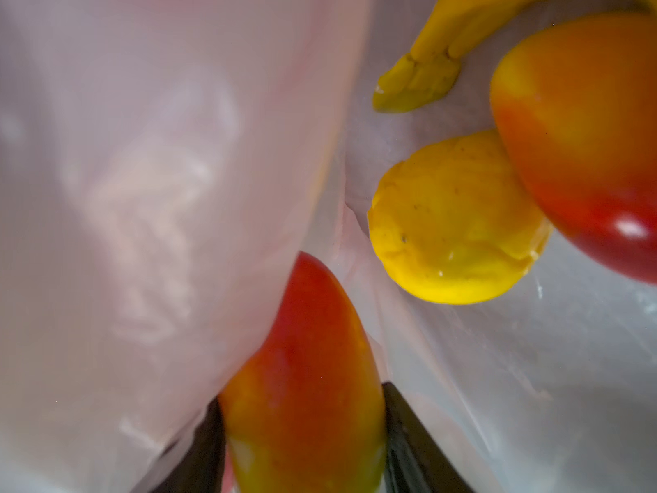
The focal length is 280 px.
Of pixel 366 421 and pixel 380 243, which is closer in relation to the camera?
pixel 366 421

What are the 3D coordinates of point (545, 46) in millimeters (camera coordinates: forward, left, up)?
(80, -60, 52)

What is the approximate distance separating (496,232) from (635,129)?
0.044m

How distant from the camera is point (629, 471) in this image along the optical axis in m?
0.151

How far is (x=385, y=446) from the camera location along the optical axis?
80 millimetres

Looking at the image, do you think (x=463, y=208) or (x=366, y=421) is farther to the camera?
(x=463, y=208)

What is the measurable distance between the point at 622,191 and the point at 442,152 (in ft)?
0.185

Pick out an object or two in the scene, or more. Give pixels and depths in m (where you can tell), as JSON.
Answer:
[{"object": "red-yellow mango", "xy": [303, 383]}, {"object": "bumpy lemon", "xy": [452, 221], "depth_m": 0.107}]

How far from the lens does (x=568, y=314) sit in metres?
0.146

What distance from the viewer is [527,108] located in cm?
8.3

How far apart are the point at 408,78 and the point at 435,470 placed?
143 millimetres

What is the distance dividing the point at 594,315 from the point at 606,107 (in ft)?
0.343

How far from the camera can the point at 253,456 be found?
0.221ft

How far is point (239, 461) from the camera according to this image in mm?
70

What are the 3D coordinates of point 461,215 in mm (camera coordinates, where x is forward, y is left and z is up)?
(106, -49, 11)

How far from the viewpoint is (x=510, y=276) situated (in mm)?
116

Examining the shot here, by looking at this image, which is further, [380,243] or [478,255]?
[380,243]

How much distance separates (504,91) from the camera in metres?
0.088
